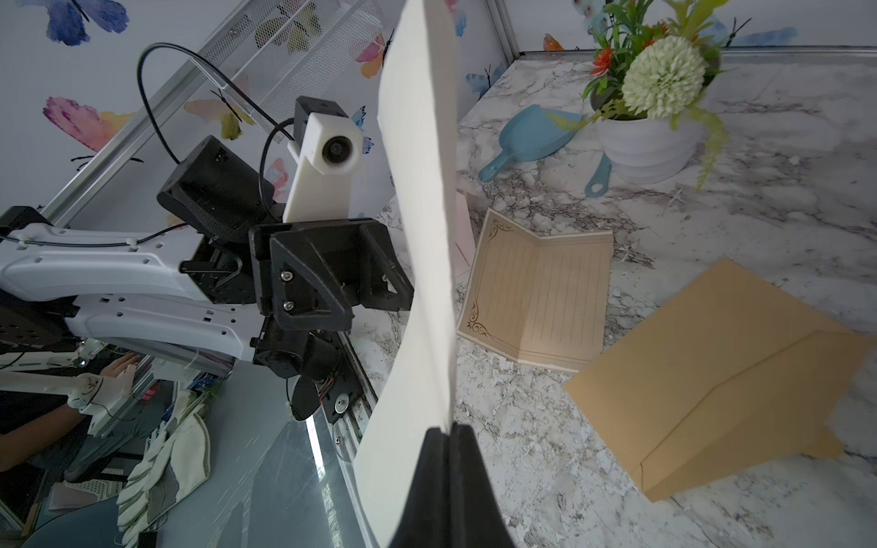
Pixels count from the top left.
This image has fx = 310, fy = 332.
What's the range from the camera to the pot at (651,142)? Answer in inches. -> 13.9 in
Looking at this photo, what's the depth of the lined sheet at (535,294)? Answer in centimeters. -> 42.8 cm
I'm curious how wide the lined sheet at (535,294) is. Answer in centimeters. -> 17.1 cm
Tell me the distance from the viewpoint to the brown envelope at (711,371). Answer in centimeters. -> 29.4 cm
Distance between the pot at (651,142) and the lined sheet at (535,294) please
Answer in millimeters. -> 215 mm
